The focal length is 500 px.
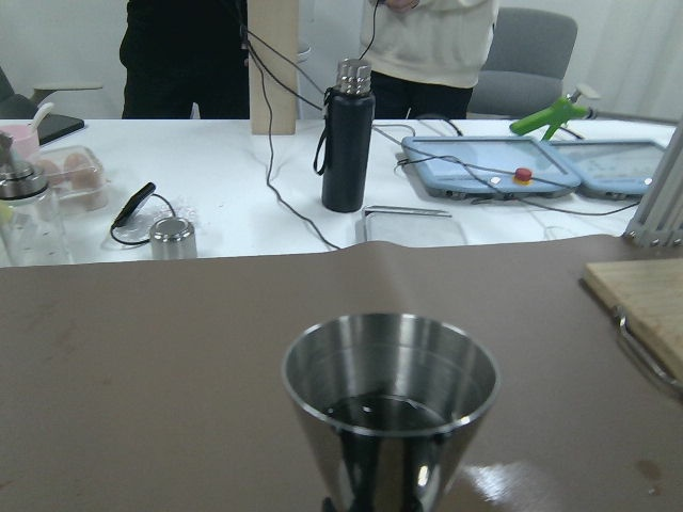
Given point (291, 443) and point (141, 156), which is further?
point (141, 156)

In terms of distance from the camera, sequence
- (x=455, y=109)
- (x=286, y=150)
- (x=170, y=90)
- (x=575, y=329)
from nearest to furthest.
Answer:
(x=575, y=329), (x=286, y=150), (x=170, y=90), (x=455, y=109)

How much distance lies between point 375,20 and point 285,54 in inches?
18.06

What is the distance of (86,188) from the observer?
2.463ft

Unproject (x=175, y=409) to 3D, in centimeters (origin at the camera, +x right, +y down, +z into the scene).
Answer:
(-11.9, 10.7, 35.5)

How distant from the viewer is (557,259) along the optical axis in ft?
1.829

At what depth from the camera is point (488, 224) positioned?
0.823 metres

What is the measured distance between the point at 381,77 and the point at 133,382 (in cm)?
121.1

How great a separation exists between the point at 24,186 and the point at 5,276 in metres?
0.094

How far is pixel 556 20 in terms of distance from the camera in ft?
6.700

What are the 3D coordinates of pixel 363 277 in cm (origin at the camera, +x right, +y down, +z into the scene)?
(2.1, 1.9, 49.5)

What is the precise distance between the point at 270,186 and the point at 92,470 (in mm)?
619

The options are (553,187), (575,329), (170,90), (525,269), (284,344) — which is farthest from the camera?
(170,90)

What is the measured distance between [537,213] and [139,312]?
0.684 m

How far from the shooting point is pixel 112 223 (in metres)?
0.736

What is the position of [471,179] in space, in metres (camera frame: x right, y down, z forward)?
(0.229, -0.141, 0.883)

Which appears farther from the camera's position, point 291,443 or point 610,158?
point 610,158

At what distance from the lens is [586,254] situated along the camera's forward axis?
1.869 feet

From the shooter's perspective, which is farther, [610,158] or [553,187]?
[610,158]

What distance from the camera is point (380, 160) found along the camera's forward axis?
3.276 feet

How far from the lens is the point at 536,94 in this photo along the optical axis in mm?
2120

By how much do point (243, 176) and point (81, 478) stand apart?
65.4 centimetres

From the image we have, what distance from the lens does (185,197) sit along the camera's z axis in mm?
813
